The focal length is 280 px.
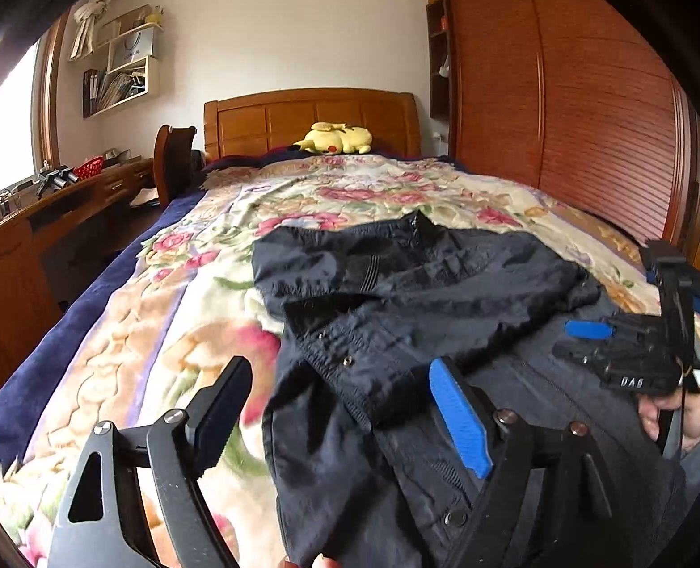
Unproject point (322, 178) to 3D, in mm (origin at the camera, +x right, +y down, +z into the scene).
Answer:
(-115, -452, 1127)

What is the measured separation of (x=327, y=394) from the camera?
0.711ft

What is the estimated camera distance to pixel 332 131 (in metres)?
1.44

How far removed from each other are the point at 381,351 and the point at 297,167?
1.28 m

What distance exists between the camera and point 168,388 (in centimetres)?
21.7

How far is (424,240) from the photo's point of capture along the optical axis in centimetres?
43.2

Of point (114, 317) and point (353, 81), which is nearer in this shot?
point (114, 317)

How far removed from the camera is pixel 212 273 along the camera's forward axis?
41.4 centimetres

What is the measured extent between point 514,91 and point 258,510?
1.59 metres

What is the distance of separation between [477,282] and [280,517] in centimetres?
32.1

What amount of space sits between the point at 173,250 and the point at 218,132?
1311 millimetres

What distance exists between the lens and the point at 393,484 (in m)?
0.15

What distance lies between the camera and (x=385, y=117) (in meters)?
1.63

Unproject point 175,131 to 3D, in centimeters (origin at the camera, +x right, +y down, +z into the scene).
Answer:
(-72.5, -65.5, 86.6)

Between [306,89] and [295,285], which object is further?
[306,89]

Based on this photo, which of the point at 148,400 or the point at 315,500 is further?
the point at 148,400

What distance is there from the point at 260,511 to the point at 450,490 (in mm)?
127

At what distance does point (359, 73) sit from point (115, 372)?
2039 millimetres

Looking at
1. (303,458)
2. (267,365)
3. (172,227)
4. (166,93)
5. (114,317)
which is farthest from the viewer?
(166,93)

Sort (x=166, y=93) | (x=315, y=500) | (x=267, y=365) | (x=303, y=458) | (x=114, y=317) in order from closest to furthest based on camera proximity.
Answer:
(x=315, y=500), (x=303, y=458), (x=267, y=365), (x=114, y=317), (x=166, y=93)

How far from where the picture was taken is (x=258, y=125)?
1.45 metres

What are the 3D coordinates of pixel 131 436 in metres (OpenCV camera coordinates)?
(-0.068, 0.047, 0.056)

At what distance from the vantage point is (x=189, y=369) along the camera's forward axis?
9.44 inches
